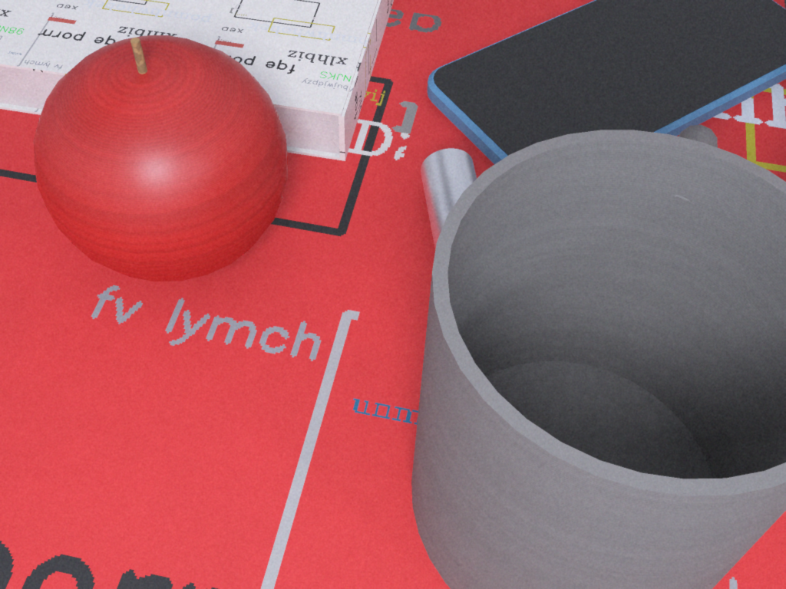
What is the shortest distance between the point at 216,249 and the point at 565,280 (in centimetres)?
9.9

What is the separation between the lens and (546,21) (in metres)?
0.362

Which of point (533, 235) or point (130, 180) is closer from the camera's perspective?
point (533, 235)

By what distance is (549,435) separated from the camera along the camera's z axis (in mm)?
155

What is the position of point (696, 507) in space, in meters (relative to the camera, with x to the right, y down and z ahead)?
(0.051, 0.036, 0.153)

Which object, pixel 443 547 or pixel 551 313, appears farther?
pixel 551 313

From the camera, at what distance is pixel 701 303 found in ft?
0.748

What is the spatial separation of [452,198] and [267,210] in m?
0.061

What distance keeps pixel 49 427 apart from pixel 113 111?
0.301 feet

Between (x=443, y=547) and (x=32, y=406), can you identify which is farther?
(x=32, y=406)

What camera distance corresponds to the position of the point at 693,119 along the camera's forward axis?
13.10 inches

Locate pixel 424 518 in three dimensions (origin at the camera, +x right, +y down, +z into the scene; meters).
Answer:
(0.008, 0.057, 0.229)

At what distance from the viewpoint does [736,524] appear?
0.532 feet

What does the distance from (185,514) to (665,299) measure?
0.460 feet

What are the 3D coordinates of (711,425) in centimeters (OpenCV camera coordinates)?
(8.7, 3.6, 24.6)

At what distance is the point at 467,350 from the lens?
164mm

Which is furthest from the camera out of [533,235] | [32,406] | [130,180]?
[32,406]

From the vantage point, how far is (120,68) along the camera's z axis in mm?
248

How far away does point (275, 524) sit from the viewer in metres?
0.243

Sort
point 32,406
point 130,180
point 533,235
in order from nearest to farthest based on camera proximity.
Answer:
point 533,235 → point 130,180 → point 32,406

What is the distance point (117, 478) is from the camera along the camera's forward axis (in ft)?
0.820

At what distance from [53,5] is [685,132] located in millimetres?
239

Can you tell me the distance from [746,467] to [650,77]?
172mm
